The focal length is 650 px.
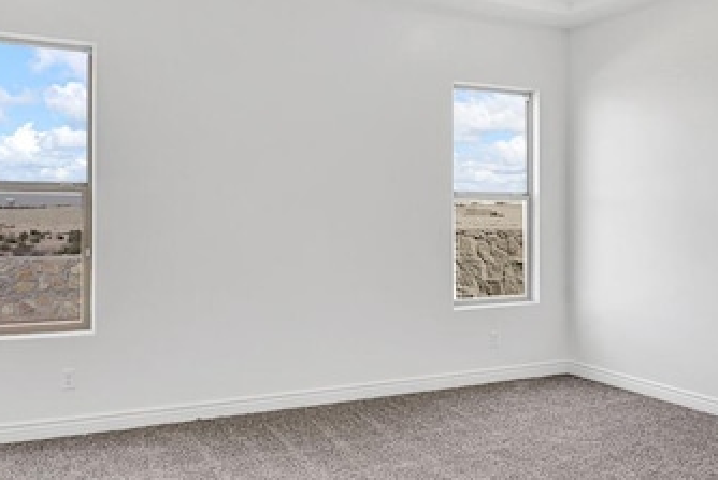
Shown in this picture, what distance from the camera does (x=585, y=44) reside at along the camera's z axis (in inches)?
203

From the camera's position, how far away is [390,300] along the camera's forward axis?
4530mm

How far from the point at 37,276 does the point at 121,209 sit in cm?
59

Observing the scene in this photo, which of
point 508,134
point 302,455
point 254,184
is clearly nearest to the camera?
point 302,455

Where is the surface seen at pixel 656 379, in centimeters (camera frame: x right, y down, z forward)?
(200, 95, 476)

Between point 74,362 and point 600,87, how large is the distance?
4.16 meters

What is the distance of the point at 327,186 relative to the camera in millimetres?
4259

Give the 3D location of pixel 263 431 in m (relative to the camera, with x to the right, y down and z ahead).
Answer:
(-0.57, 1.10, 3.72)

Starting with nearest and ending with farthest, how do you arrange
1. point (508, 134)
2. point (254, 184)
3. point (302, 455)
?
1. point (302, 455)
2. point (254, 184)
3. point (508, 134)

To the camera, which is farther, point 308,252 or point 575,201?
point 575,201

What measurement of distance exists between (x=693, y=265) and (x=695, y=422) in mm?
991

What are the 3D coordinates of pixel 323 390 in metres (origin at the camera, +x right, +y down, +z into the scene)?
(-0.25, 0.98, 4.28)

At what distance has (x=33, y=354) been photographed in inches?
133

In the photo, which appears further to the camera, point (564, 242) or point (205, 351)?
point (564, 242)

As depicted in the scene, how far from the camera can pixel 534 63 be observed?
5.16m

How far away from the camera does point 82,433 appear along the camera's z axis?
3512mm

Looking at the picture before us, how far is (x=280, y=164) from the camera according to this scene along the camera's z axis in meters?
4.08

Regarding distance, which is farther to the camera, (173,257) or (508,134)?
(508,134)

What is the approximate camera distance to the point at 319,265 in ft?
13.9

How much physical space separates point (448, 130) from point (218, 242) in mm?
1907

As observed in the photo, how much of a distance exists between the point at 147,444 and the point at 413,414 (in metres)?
1.64

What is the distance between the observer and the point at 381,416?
4.08 metres

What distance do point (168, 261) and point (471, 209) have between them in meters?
2.37
